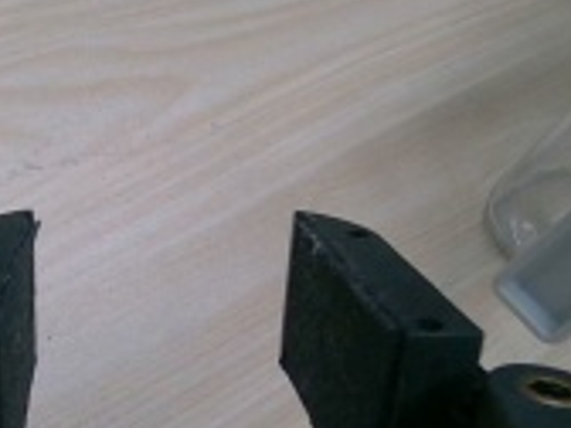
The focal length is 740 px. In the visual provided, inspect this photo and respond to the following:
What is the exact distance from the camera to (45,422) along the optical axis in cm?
15.8

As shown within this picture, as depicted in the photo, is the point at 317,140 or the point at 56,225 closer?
the point at 56,225

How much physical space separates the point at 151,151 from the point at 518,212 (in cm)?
11.1

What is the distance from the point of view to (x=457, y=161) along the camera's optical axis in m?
0.271

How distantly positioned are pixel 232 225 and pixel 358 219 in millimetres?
42

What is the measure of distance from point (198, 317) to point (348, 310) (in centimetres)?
10.2

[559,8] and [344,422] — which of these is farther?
[559,8]

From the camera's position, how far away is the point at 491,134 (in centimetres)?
28.8

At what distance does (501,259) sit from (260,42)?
109mm

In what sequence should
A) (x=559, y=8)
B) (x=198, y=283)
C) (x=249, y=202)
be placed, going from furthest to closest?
(x=559, y=8) > (x=249, y=202) > (x=198, y=283)

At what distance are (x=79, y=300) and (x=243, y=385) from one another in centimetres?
4.6

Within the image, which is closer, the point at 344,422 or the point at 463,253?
the point at 344,422

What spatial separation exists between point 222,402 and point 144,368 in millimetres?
21

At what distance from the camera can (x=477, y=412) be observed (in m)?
0.082

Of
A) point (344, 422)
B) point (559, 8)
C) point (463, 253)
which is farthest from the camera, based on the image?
point (559, 8)

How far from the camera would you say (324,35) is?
289 mm

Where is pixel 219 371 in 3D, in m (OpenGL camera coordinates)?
(-0.017, -0.040, -0.184)

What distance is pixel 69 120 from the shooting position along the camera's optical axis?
217 mm

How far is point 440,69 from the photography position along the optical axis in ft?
0.989

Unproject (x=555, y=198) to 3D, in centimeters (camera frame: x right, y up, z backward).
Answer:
(7.4, 0.3, -23.1)

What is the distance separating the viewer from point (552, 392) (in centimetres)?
8.2

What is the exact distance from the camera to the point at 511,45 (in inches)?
12.96

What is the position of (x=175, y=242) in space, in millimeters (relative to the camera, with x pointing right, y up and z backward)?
(-31, -8, -203)
